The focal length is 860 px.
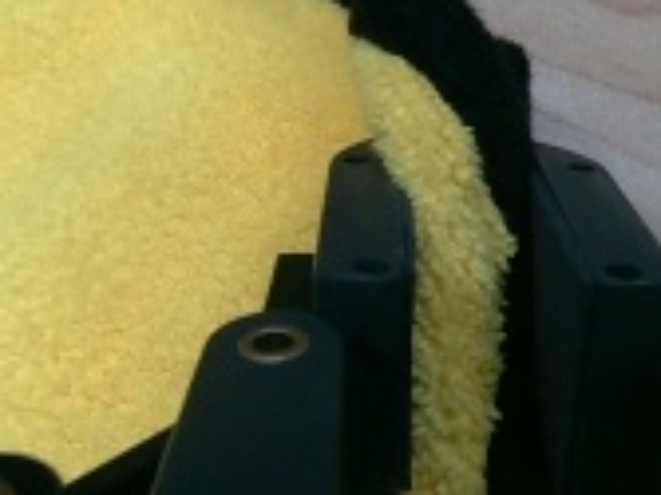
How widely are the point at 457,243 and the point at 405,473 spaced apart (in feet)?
0.079

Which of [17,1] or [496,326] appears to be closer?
[496,326]

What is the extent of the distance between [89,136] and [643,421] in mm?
73

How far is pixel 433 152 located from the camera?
94 millimetres

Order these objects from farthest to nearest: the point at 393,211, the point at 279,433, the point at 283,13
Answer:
the point at 283,13 → the point at 393,211 → the point at 279,433

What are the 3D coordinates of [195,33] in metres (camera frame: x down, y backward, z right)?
(-0.030, -0.119, -0.018)

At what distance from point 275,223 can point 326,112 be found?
0.054 feet

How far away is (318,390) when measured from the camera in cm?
6.5

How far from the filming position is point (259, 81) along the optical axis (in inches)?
4.34

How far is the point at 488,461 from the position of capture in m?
0.085

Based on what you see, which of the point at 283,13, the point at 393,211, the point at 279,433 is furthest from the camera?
the point at 283,13

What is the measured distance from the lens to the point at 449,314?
88 millimetres

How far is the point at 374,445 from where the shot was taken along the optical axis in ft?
0.256

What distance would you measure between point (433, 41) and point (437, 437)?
0.044 m

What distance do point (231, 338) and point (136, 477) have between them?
13 millimetres

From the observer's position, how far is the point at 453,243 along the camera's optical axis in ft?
0.295

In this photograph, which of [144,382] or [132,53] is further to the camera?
[132,53]

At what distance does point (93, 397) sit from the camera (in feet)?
0.301

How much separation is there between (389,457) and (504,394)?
0.015 meters

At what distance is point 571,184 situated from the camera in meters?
0.088

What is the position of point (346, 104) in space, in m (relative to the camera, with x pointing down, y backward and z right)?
(-0.018, -0.106, 0.002)

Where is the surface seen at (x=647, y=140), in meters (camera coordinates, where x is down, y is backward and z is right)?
(-0.015, -0.118, 0.045)

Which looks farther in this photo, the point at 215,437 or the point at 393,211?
the point at 393,211
